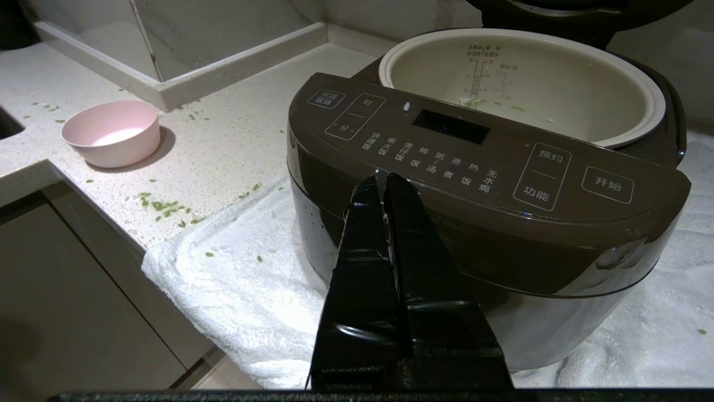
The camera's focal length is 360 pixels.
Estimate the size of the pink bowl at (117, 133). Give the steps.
Physical size ≈ 12.1 cm
Edges: (66, 141), (158, 128)
Size in the image = √((158 - 66)² + (141 - 128)²) = 93 px
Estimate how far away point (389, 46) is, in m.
0.753
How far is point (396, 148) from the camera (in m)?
0.199
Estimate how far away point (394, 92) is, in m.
0.233
